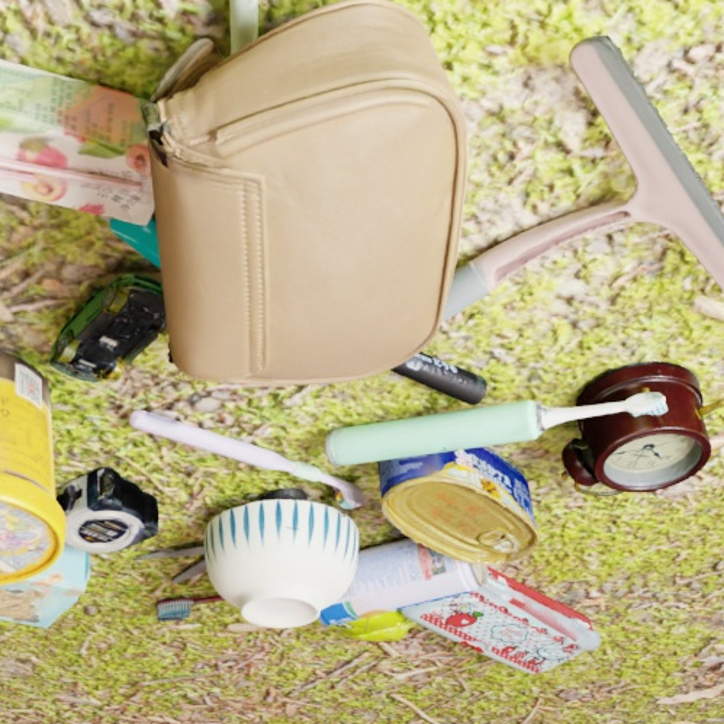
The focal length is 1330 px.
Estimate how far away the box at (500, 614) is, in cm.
112.7
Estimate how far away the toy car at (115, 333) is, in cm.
77.5
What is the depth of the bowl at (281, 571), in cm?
98.5
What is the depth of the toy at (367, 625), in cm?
112.3
